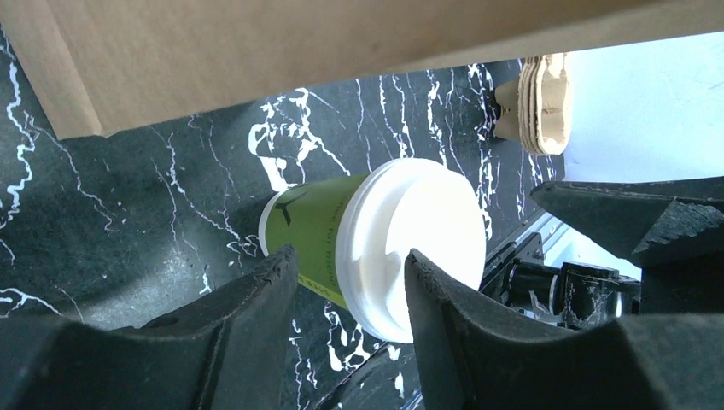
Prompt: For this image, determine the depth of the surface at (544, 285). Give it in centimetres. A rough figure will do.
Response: Roughly 44 cm

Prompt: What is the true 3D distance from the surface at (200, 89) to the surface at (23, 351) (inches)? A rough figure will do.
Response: Roughly 3 in

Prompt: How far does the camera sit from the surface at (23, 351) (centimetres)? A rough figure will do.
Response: Roughly 3 cm

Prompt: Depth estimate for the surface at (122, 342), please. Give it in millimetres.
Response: Roughly 42 mm

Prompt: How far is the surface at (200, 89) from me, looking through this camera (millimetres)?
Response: Roughly 105 mm

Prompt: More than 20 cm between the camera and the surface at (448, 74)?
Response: Yes

